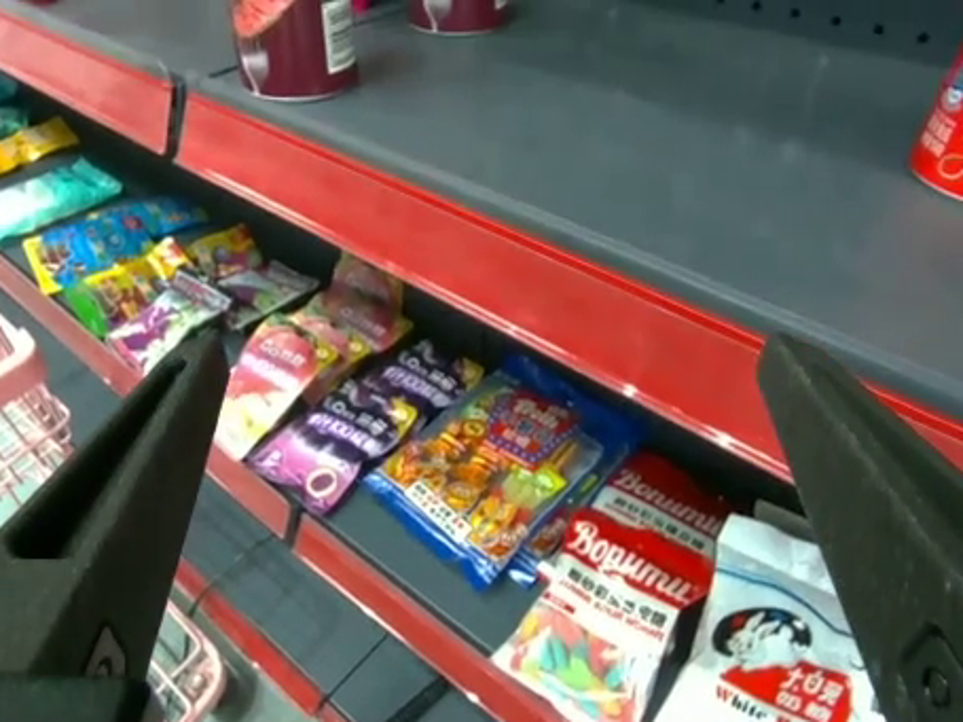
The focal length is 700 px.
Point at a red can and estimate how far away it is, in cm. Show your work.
Location: (295, 32)
Endpoints: (238, 50), (354, 50)
Apparent size = 354 - 238 = 116 px
Real size ≈ 5.6 cm
Distance from the camera = focal length * real size / apparent size = 700 * 5.6 / 116 = 33.8 cm
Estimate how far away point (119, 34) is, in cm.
43.7
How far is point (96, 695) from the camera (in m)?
0.06
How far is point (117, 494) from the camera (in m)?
0.09
